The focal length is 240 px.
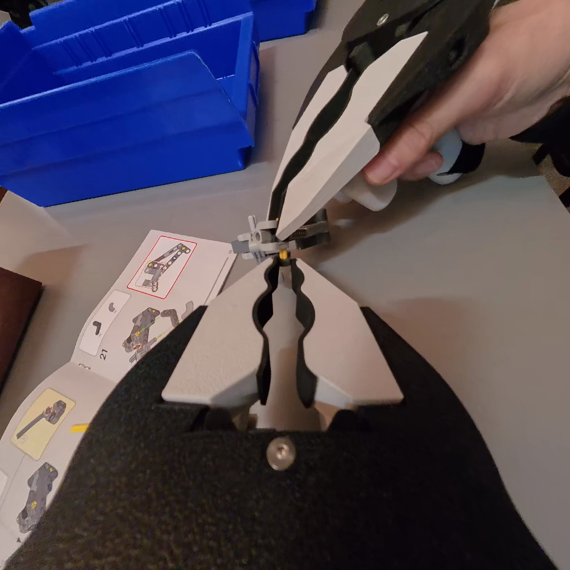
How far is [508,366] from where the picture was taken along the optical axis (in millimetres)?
140

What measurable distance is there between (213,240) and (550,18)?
0.752 ft

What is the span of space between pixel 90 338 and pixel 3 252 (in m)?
0.197

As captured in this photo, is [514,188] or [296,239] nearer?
[296,239]

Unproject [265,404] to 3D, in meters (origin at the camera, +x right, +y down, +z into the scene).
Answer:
(-0.013, 0.077, 0.157)

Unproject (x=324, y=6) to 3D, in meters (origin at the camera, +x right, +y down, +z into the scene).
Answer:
(0.069, -0.488, 0.428)

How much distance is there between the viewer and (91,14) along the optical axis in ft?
0.932

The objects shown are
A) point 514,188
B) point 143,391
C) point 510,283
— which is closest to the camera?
point 143,391

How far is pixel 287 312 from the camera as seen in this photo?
181 millimetres

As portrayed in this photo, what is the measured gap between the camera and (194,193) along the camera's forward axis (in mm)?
254

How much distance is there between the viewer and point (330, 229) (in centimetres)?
20.3

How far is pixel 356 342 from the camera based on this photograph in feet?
0.266

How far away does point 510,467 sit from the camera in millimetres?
123

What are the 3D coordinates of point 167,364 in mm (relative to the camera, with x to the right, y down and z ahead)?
(-35, 24, 73)

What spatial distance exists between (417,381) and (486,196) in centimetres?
19.2

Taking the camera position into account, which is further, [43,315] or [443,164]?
[43,315]

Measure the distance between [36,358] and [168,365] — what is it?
22.8 centimetres

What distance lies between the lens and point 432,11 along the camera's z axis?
102mm

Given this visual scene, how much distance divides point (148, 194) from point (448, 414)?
313 millimetres

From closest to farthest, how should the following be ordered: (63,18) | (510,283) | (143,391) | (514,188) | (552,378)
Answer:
(143,391), (552,378), (510,283), (514,188), (63,18)

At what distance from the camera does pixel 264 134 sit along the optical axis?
0.272 m

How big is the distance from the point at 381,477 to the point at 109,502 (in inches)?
1.97

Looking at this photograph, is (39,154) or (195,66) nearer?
(195,66)
